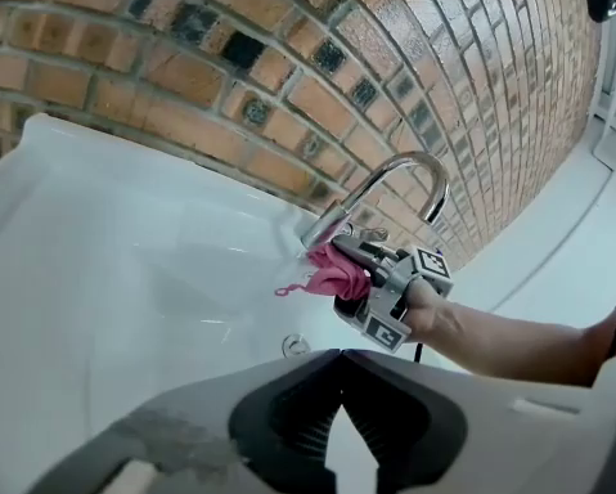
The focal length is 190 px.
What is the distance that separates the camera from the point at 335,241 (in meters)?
0.300

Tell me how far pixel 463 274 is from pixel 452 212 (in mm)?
789

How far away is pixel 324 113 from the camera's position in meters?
0.269

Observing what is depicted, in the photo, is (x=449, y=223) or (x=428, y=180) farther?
(x=449, y=223)

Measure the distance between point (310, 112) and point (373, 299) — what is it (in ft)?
0.937

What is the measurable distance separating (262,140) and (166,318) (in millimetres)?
290

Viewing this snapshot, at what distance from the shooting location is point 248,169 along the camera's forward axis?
307 mm

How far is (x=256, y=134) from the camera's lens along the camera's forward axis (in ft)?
0.881

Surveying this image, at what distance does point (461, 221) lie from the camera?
24.88 inches

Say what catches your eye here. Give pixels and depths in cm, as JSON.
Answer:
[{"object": "cloth", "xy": [333, 274], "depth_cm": 26.0}, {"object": "faucet", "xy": [439, 184], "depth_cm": 19.8}, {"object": "drain", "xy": [292, 345], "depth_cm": 34.9}]

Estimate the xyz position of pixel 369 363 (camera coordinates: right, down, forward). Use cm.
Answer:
(2.8, 5.4, 7.9)

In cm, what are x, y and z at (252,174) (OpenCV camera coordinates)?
(-9.5, -12.2, 31.5)

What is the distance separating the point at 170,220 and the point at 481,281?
1.552 meters

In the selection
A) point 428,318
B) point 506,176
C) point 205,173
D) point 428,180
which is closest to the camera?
point 428,318

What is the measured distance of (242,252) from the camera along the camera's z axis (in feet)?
0.992

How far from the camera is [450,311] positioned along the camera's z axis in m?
0.198

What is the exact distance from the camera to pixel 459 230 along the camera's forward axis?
27.00 inches

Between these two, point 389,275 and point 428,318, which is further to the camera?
point 389,275
